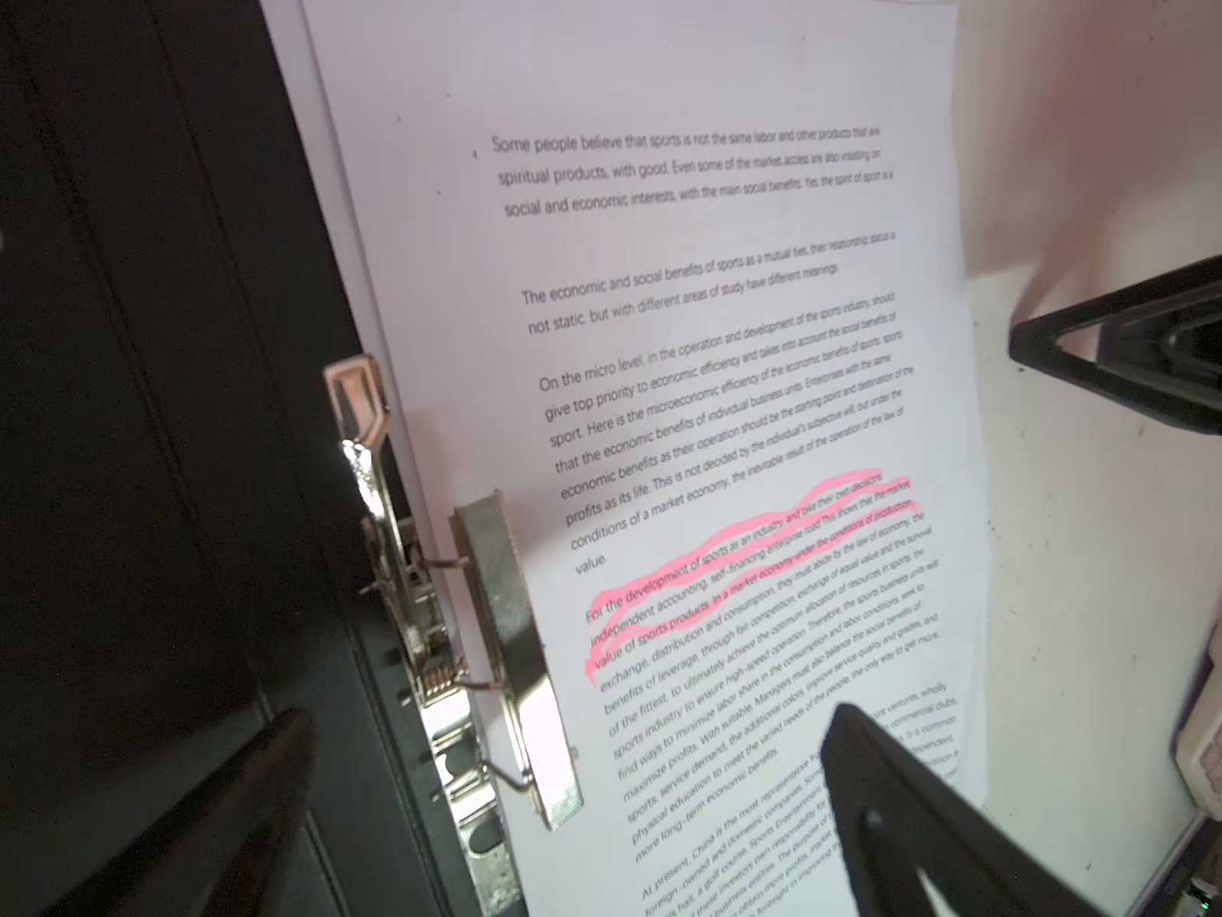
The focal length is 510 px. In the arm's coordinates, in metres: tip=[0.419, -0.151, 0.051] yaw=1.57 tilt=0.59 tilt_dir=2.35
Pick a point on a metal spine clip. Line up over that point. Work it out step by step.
Metal spine clip: pixel (442, 685)
Where the gripper would land: (523, 707)
Offset right in the picture ~ -0.012 m
Offset up in the picture ~ -0.002 m
Picture right, in the arm's axes = (cos(yaw), sin(yaw)) = (cos(1.57), sin(1.57)) = (0.001, 1.000)
Picture up, in the arm's axes = (-sin(yaw), cos(yaw)) = (-1.000, 0.001)
Move = offset right * picture right + offset up * picture up = -0.012 * (0.001, 1.000) + (-0.002) * (-1.000, 0.001) = (0.002, -0.012) m
New position = tip + move = (0.419, -0.151) + (0.002, -0.012) = (0.421, -0.163) m
Distance to move = sqrt(0.002**2 + (-0.012)**2) = 0.012 m
Lined up already (within 0.02 m)? 0.012 < 0.02, so yes
